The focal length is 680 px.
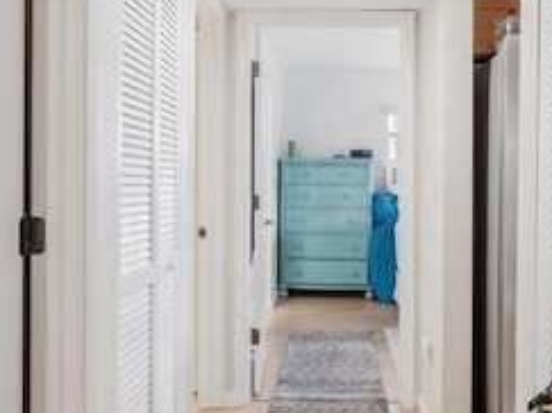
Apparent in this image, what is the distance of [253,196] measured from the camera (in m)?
3.73

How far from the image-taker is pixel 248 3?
3.45 meters

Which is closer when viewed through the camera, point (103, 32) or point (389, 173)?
point (103, 32)

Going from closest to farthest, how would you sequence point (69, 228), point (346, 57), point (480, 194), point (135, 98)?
point (69, 228) → point (135, 98) → point (480, 194) → point (346, 57)

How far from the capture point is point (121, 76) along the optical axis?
1.87 m

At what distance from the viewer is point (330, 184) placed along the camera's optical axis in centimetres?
652

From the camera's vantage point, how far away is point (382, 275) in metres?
6.26

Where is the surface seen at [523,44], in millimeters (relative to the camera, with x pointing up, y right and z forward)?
(418, 637, 1683)

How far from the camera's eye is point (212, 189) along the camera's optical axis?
3460mm

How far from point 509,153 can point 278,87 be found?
4209mm

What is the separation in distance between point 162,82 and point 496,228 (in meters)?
1.46

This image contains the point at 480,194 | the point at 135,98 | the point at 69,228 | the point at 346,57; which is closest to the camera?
the point at 69,228

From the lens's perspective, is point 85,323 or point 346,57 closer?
point 85,323

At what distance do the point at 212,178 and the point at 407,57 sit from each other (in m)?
1.17

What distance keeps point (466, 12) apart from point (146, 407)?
198 cm

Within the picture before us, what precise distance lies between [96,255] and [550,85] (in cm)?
112

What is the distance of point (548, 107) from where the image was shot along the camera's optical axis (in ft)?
4.86

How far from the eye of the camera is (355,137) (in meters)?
6.95

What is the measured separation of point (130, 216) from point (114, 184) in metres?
0.24

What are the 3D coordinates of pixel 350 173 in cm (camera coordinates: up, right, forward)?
(33, 74, 651)

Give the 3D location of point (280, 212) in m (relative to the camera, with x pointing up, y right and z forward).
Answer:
(-0.04, 0.06, 6.59)

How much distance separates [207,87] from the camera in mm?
3503
